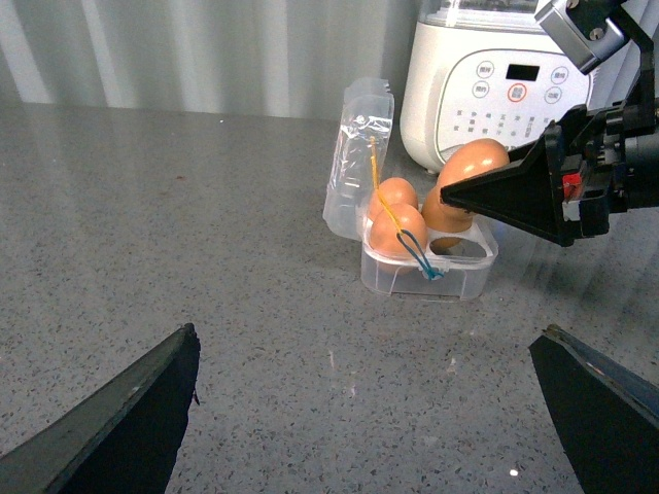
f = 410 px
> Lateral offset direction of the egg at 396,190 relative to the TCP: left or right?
My answer: right.
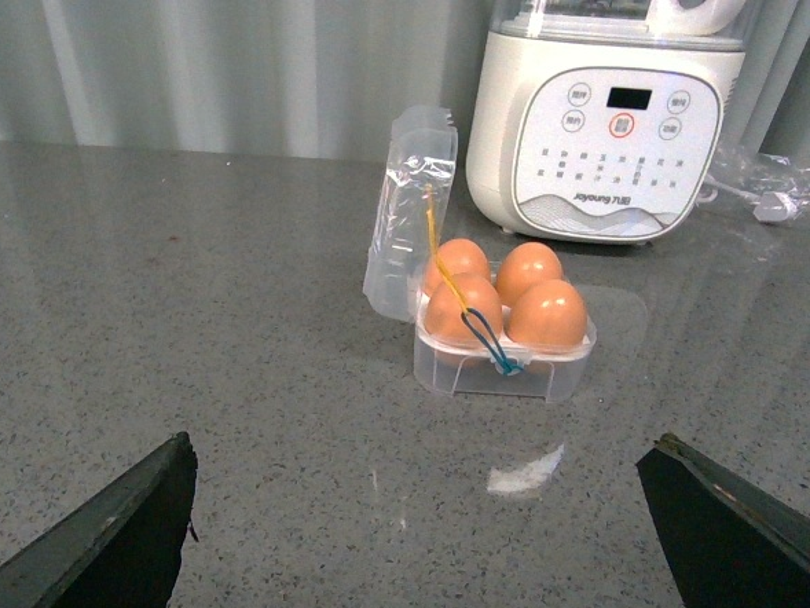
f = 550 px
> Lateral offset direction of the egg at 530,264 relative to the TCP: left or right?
My answer: right.
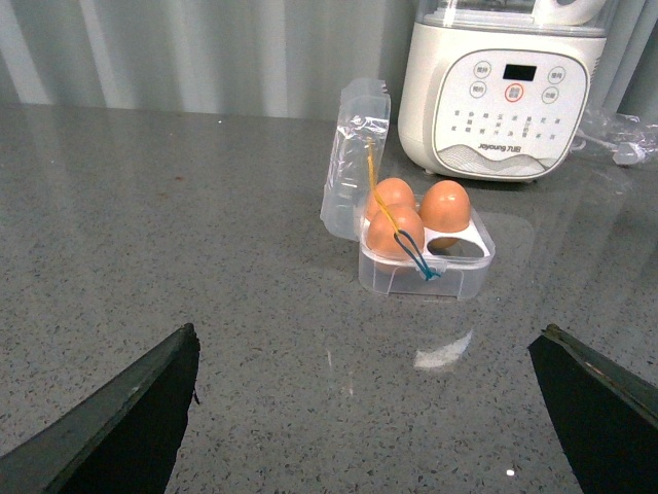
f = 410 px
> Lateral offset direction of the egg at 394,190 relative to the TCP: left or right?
My answer: right.
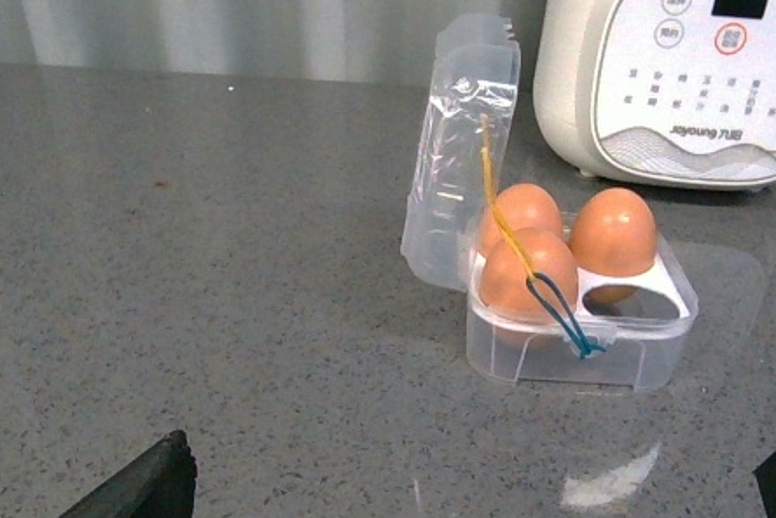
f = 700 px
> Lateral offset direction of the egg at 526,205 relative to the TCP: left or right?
My answer: right.
